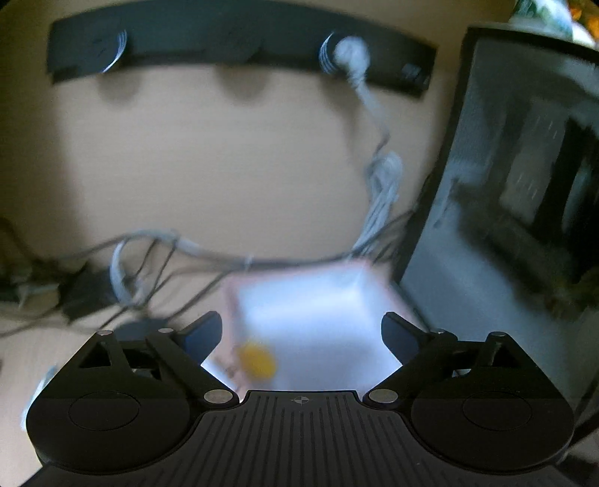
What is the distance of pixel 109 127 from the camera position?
250 millimetres

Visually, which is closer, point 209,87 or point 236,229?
point 209,87

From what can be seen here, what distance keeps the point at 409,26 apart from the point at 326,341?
16.69 inches

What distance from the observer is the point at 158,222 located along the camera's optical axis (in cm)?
33.6

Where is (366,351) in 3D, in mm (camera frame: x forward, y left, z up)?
(325, -83, -133)

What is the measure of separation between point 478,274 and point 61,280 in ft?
1.80

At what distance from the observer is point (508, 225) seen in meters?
0.26

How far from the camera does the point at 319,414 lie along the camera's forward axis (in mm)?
55

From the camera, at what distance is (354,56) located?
0.22 metres

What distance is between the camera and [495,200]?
272mm

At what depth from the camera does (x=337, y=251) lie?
44.7 centimetres

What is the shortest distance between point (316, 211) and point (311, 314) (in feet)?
0.47

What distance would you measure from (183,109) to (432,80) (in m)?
0.33

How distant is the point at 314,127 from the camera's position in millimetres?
326

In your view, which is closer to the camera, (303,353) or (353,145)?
(303,353)

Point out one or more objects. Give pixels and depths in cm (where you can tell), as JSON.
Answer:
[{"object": "yellow toy corn", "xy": [258, 360]}, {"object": "pink box", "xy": [318, 299], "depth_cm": 37.9}]

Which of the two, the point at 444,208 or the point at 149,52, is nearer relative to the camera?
the point at 149,52

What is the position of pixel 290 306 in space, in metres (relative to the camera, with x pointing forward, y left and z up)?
(0.367, 0.013, -0.082)
